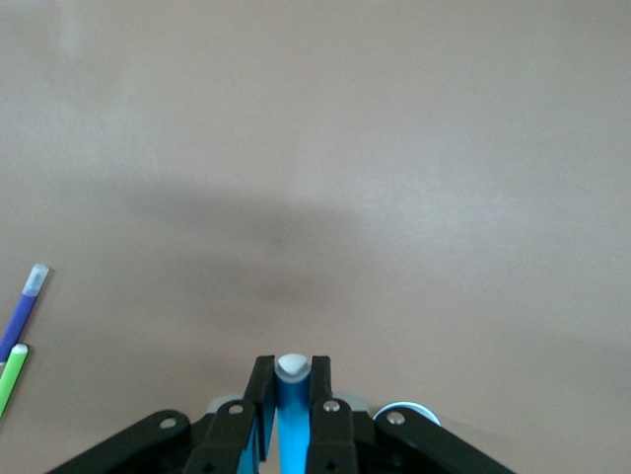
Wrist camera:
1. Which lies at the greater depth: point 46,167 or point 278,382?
point 46,167
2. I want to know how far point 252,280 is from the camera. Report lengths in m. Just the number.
0.423
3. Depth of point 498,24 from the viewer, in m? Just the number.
0.382
